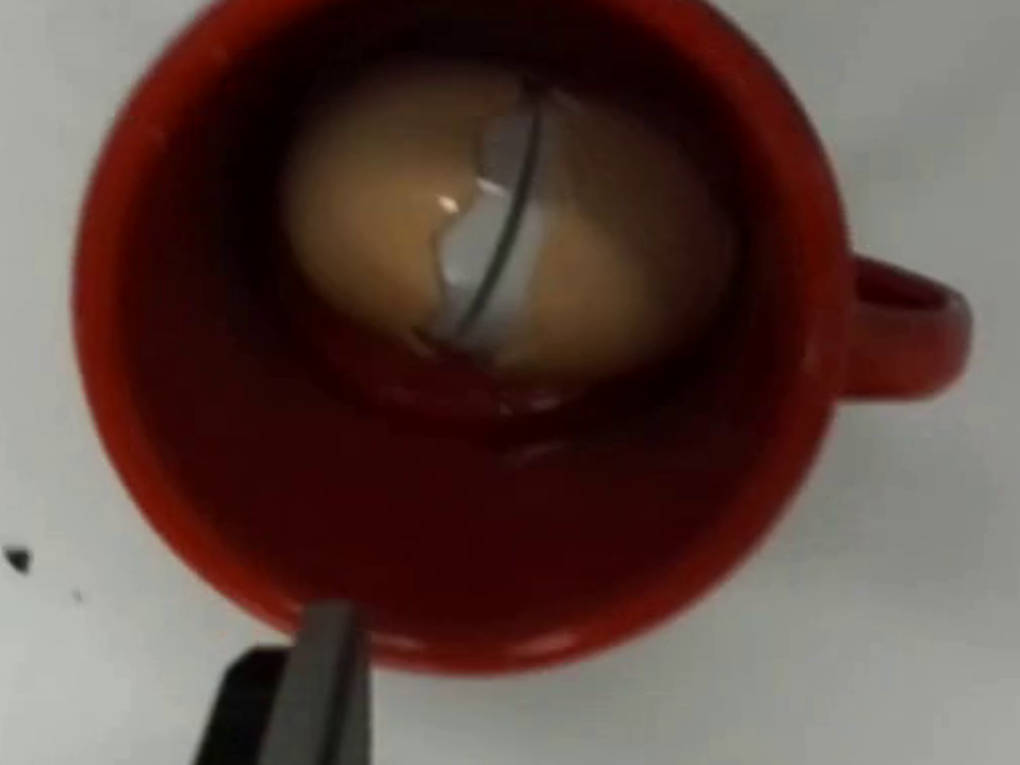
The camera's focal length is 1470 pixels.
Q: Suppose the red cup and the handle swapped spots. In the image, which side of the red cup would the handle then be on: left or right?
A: left
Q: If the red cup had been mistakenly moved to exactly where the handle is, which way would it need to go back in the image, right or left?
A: left
